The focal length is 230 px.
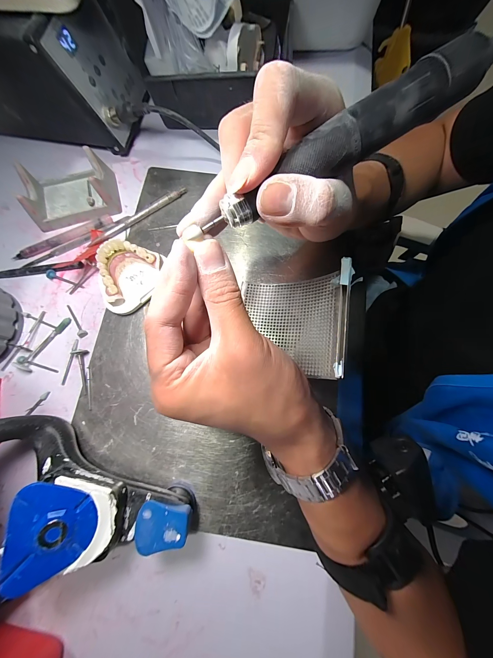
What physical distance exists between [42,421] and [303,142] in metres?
0.30

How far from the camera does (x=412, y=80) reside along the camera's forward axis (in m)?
0.11

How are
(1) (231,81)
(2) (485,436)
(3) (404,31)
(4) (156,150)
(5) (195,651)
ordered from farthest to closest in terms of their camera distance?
(3) (404,31)
(4) (156,150)
(1) (231,81)
(5) (195,651)
(2) (485,436)

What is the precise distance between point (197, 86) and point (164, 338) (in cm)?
32.5

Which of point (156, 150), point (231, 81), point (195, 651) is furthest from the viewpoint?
point (156, 150)

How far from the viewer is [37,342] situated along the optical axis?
0.26m

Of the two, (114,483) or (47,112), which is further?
(47,112)

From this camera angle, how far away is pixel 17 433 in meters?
0.20

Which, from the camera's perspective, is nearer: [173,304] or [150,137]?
[173,304]

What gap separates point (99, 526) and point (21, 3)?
45.0 centimetres

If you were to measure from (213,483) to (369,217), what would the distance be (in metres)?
0.31

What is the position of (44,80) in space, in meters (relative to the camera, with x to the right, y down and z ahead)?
(-0.209, -0.256, 0.240)

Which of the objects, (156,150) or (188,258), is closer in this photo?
(188,258)

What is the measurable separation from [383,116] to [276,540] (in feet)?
1.04

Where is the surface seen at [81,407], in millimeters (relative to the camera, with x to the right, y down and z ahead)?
(-171, 81, 241)

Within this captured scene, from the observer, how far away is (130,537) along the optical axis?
0.19m

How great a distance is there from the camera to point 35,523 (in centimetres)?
16.3

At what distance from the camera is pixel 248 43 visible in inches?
10.84

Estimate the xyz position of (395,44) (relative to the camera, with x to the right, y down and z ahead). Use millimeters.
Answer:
(234, -444, 363)

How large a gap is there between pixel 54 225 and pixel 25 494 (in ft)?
0.93

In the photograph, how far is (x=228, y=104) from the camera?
28.9cm

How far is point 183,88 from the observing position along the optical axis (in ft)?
0.90

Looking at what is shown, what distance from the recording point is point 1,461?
22.8cm
